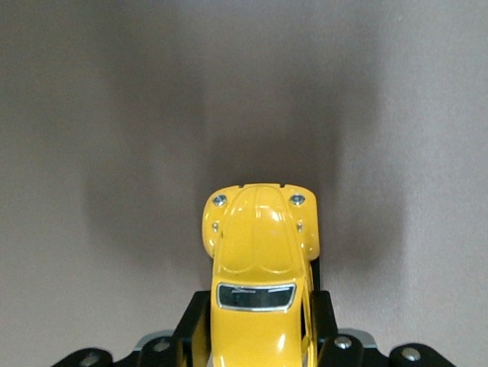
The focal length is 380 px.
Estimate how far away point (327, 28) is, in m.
0.149
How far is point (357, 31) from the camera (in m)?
0.149
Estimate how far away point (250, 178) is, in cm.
16.3
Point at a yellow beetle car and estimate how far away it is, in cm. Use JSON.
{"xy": [260, 228], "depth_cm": 13.2}
